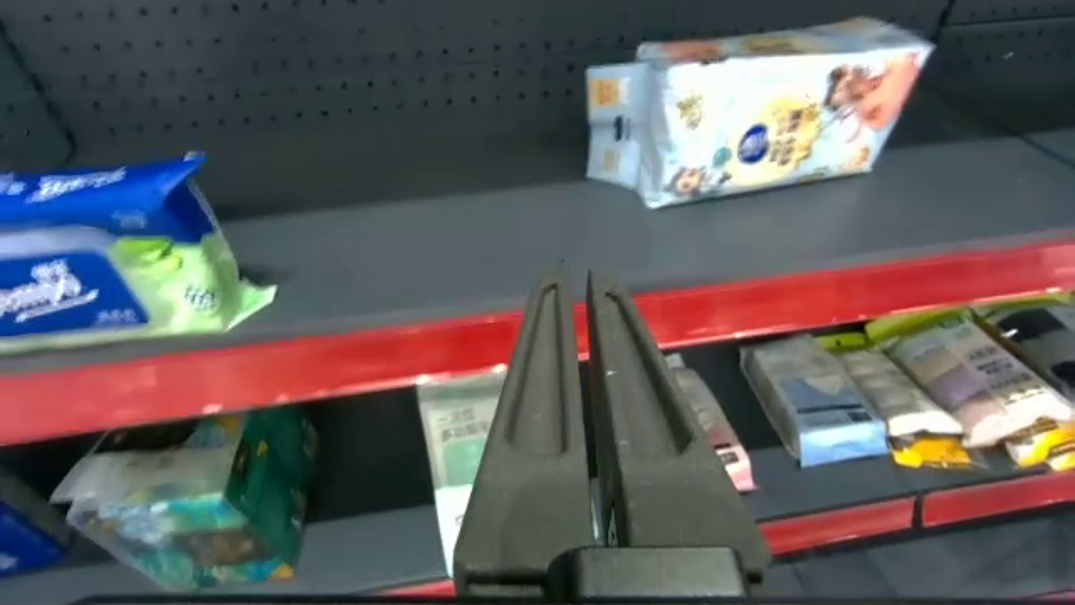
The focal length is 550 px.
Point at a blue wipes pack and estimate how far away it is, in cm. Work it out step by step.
Pixel: (118, 261)
Edges: (122, 167), (139, 336)
Apparent size = √((139 − 122)² + (336 − 167)²) = 170 px
Actual size ≈ 9.9 cm
Depth = focal length × actual size ÷ apparent size = 550 × 9.9 ÷ 170 = 32.0 cm
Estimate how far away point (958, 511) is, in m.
0.695
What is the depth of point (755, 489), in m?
0.678
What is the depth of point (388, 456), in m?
0.698
